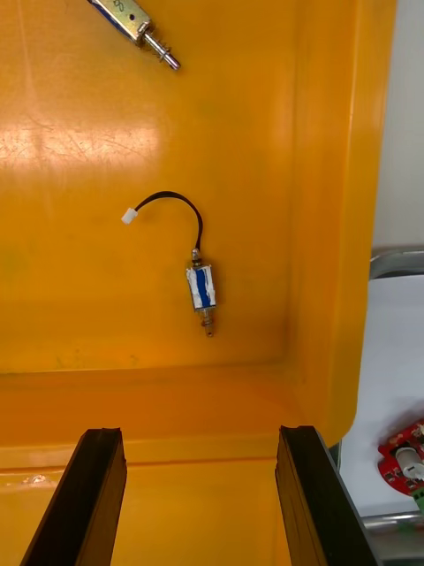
1. Relative to the spot at pixel <185, 167>, how far back does the spot at pixel <87, 376> sit, in centimetres? Format: JSON
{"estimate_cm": 3.4}
2. What's the depth to the spot at pixel <374, 477>, in centimetres? Format: JSON
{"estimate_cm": 28.2}
3. Work out how far the spot at pixel <52, 274> is from the camera's viewpoint. (Unit: centimetres) Format: JSON
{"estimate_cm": 22.4}
4. Depth estimate for the spot at pixel <197, 394>, please. (Unit: centimetres) Format: JSON
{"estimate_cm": 22.2}
5. Out of the spot at pixel <275, 331> and the spot at pixel <208, 28>, which is closer in? Format: JSON
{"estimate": "spot at pixel <208, 28>"}
6. What distance is there between the spot at pixel <275, 331> and the spot at pixel <208, 28>, in centimetres? Format: JSON
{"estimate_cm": 18.8}
